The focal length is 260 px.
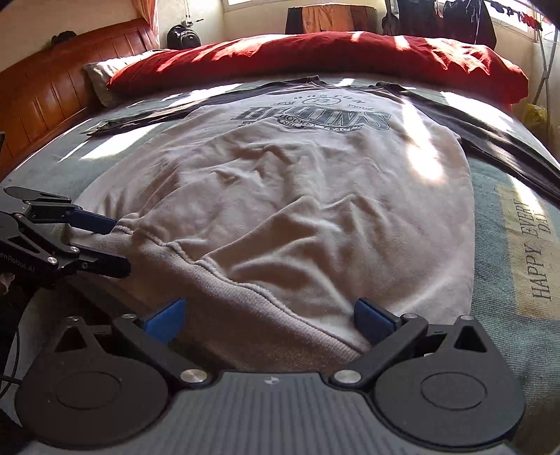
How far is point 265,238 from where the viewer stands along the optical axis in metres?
0.177

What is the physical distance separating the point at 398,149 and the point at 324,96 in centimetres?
21.6

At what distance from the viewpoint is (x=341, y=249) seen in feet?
0.543

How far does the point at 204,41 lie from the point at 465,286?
106.46 inches

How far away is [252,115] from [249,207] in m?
0.232

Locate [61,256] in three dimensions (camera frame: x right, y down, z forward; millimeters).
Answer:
(-145, 11, 139)

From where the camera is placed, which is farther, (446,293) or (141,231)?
(141,231)

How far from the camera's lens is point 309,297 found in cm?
14.7

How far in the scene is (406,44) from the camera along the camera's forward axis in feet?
1.829

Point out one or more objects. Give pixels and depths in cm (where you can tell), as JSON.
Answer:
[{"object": "red duvet", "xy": [315, 52], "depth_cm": 64.4}, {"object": "hem", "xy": [244, 298], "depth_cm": 14.9}, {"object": "wooden headboard", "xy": [46, 94]}, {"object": "green blanket", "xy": [507, 280]}]

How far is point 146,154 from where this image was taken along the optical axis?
330 millimetres

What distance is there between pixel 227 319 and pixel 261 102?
406 mm

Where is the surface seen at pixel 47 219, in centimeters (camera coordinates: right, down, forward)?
(-22.1, -2.1, 18.8)

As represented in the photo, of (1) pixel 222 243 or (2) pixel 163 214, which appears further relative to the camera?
(2) pixel 163 214

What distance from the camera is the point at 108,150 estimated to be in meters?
0.418

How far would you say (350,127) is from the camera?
285 millimetres

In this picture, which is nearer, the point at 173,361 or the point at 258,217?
the point at 173,361

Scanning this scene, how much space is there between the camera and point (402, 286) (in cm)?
14.3
